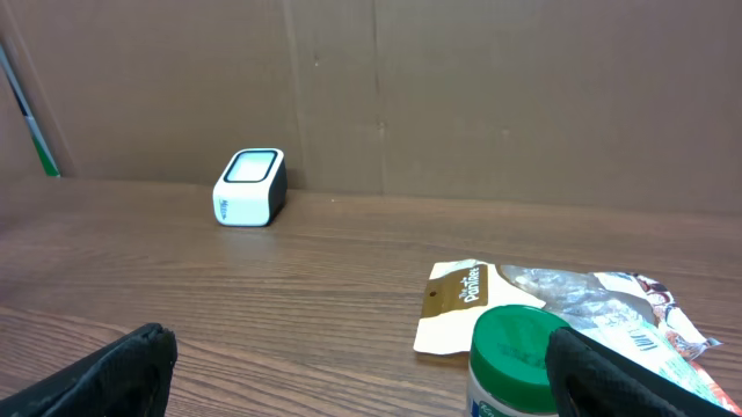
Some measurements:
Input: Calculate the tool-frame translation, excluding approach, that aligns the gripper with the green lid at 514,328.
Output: right 91 millimetres and down 96 millimetres
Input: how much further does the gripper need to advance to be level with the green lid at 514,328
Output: 111 millimetres
